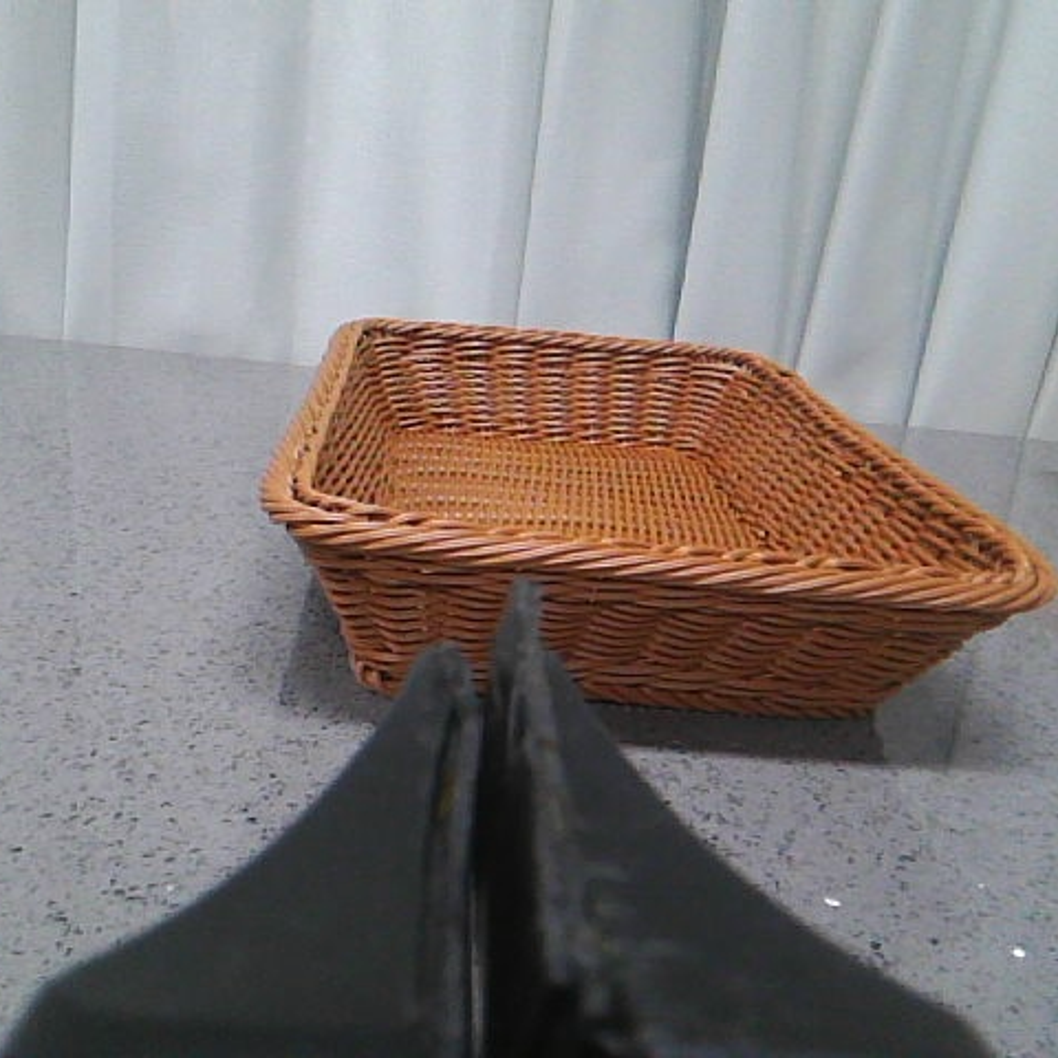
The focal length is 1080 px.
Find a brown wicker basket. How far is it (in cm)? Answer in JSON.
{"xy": [673, 585], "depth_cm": 30.0}
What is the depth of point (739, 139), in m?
0.74
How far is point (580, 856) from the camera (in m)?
0.07
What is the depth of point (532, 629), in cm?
11.4
